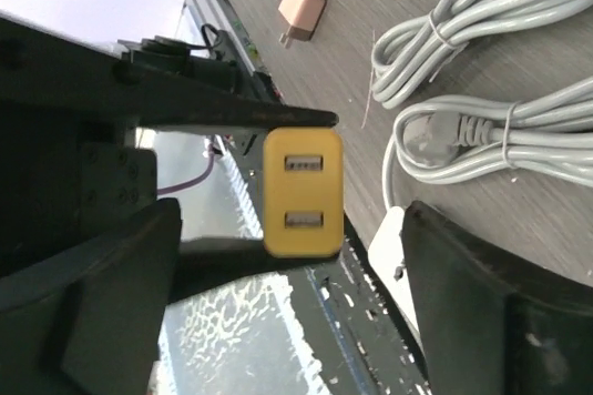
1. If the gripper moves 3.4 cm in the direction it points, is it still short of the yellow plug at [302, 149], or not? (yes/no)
no
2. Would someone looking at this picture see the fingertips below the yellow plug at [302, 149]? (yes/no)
yes
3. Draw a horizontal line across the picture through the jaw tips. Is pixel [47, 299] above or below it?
below
